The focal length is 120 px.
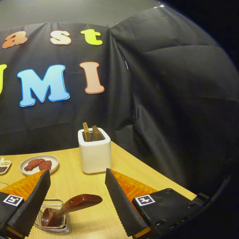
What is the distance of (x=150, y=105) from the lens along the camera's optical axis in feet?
3.152

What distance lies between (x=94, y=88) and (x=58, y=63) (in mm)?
393

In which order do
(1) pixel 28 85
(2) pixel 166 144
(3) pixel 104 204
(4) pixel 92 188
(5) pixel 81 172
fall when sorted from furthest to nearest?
(2) pixel 166 144
(1) pixel 28 85
(5) pixel 81 172
(4) pixel 92 188
(3) pixel 104 204

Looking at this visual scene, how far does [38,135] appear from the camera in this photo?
0.675 m

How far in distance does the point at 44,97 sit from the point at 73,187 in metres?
0.701

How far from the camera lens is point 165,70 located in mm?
718

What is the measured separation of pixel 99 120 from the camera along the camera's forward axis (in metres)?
0.946

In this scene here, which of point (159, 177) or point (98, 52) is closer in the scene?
point (159, 177)

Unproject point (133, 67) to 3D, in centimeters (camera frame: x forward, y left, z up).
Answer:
(97.7, -17.3, 54.9)

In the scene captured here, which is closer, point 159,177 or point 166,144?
point 159,177

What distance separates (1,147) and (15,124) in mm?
270

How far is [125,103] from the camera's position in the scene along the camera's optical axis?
1057 millimetres

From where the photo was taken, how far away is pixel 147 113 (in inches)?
40.69

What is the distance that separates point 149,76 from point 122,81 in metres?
0.284

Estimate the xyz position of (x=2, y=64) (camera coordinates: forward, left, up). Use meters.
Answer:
(0.408, 0.831, 0.532)

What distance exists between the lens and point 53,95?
70.5 centimetres

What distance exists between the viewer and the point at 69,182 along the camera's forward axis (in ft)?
1.137
